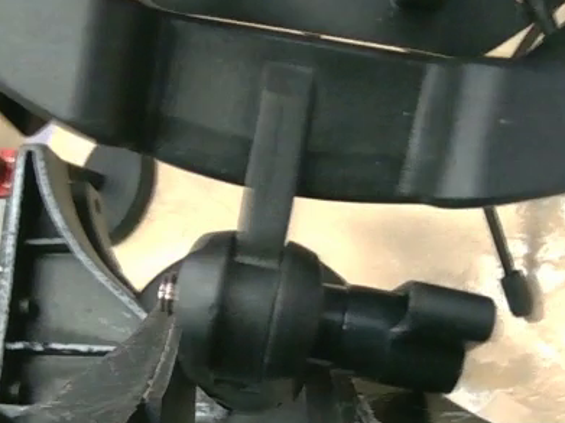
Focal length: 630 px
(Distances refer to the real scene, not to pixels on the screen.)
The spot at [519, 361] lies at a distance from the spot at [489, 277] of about 45mm.
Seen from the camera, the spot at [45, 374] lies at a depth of 212mm.
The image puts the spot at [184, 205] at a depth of 505mm.
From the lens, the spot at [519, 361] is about 305mm away.
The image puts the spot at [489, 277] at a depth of 326mm.
